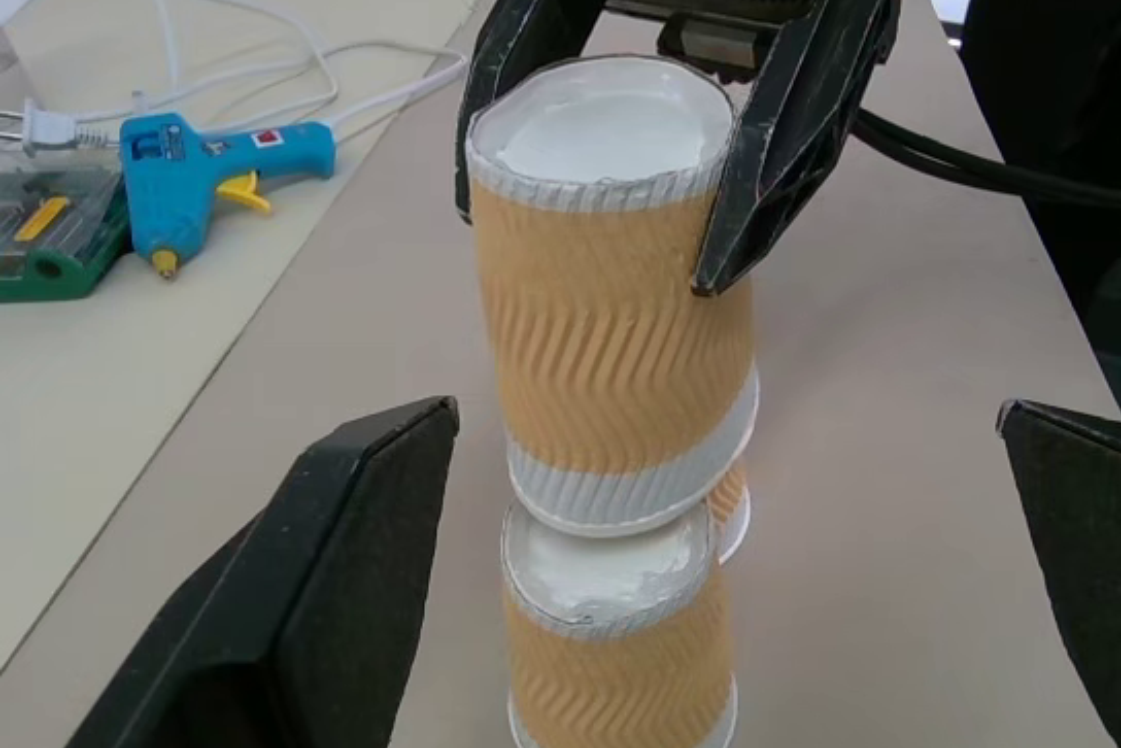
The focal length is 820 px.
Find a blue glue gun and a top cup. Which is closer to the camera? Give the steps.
Blue glue gun: pixel (196, 159), depth: about 44.0 cm
Top cup: pixel (610, 299), depth: about 14.2 cm
Comparison: 14.2 < 44.0
Closer to the camera: top cup
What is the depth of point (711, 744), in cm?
22.5
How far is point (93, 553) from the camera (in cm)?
29.0
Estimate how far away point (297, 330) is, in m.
0.38
